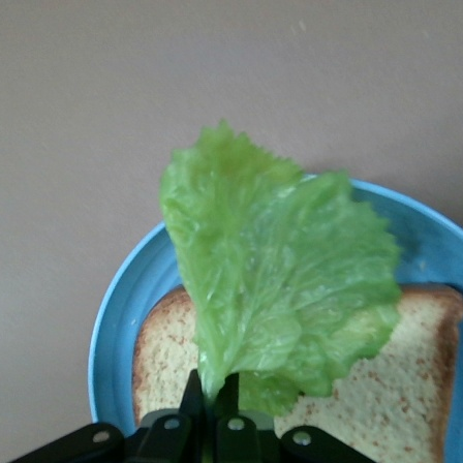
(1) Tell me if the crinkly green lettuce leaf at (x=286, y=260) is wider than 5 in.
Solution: no
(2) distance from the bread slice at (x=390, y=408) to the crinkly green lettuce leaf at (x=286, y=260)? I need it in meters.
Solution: 0.08
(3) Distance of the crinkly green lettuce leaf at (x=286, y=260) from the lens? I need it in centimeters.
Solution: 14
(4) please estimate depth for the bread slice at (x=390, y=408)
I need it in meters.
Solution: 0.16
